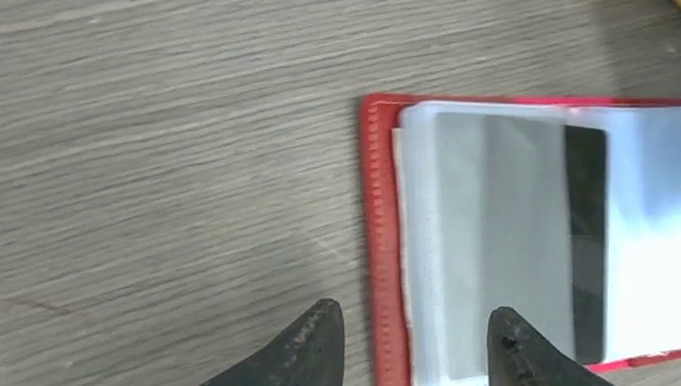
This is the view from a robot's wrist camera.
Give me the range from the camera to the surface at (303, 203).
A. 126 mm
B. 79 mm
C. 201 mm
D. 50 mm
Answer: C
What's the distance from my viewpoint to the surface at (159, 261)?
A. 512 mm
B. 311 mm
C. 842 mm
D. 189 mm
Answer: D
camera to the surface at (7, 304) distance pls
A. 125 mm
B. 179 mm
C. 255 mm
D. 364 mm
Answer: B
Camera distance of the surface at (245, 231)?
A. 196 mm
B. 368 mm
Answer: A
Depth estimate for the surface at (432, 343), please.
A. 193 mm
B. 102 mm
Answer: A
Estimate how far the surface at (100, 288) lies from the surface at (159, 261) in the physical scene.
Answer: 17 mm
